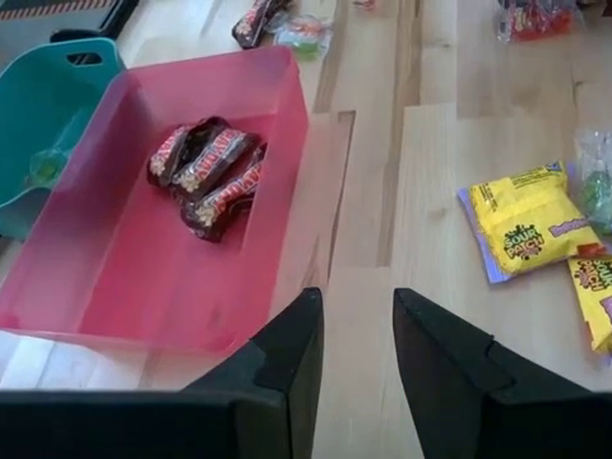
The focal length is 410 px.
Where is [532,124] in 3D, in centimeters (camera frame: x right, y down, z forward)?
(17.5, -8.1, 31.2)

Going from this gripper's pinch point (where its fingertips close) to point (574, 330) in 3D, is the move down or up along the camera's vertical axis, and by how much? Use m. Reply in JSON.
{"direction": "down", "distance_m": 0.039}

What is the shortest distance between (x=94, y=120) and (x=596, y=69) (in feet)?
1.39

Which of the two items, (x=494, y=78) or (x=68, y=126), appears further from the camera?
(x=68, y=126)

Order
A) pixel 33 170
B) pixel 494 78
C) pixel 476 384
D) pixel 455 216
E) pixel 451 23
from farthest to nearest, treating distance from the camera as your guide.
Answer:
1. pixel 33 170
2. pixel 451 23
3. pixel 494 78
4. pixel 455 216
5. pixel 476 384

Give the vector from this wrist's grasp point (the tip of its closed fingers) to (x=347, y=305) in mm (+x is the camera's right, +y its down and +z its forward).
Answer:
(15, 32, 175)

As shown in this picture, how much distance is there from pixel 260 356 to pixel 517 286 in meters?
0.23

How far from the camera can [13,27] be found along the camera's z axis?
3.04 meters

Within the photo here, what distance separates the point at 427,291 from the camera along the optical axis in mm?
272

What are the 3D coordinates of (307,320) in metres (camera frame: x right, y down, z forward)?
(0.000, 0.018, 0.083)

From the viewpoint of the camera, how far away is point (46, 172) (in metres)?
0.45

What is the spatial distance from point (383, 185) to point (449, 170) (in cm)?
5.2

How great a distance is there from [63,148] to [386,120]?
0.36 m

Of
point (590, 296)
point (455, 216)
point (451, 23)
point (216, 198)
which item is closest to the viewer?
point (590, 296)

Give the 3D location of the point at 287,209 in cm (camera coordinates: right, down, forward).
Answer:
(-1.5, -1.6, 33.4)

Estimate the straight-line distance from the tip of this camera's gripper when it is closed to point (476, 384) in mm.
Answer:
51

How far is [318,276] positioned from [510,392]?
9.75 inches

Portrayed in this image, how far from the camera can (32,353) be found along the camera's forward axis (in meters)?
0.35

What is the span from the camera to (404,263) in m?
0.29

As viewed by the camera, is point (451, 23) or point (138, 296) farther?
point (451, 23)

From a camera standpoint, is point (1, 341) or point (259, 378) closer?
point (259, 378)

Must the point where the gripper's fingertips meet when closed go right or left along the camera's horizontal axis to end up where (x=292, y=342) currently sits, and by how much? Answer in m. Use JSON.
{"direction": "left", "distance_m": 0.016}

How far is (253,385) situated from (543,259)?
0.789ft

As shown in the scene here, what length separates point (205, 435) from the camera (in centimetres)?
3.6

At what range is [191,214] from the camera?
33.0cm

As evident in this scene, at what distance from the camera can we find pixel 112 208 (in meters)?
0.39

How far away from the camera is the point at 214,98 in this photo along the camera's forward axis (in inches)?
15.88
